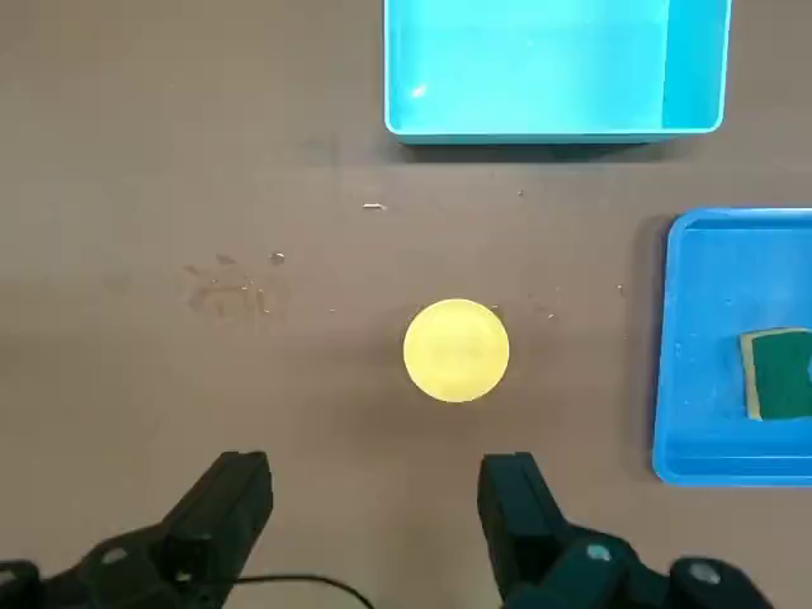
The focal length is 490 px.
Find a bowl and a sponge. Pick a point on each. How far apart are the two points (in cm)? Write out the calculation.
Bowl: at (457, 350), depth ≈ 56.0 cm
Sponge: at (777, 373), depth ≈ 56.5 cm
Gap in the image plane ≈ 37.4 cm
Depth gap = 56.5 - 56.0 = 0.5 cm
Total distance = √(gap in the image plane² + depth gap²) = √(37.4² + 0.5²) = 37.4 cm
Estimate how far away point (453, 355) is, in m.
0.560
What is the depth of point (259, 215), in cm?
58.0
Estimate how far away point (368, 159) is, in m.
0.569
